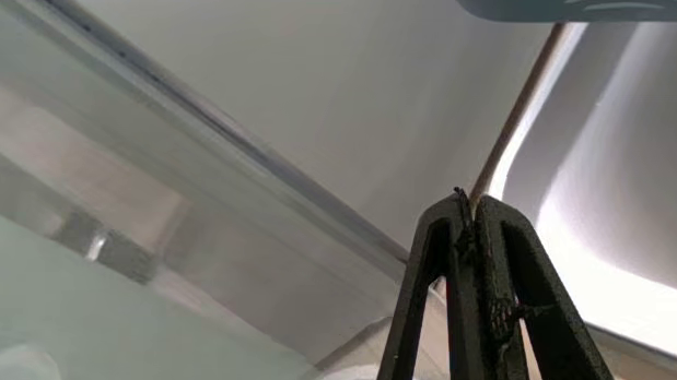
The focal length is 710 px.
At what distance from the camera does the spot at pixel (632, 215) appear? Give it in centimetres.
Looks like 51.0 cm.
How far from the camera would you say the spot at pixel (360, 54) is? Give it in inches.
Roughly 20.7 in from the viewpoint.
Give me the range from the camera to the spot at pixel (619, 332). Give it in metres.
The spot at pixel (619, 332) sits about 0.428 m away.
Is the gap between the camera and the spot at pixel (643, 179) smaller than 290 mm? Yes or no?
no
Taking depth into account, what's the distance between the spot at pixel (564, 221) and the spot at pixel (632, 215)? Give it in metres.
My estimate is 0.052 m.
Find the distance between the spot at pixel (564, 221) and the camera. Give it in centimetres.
54.0 cm.
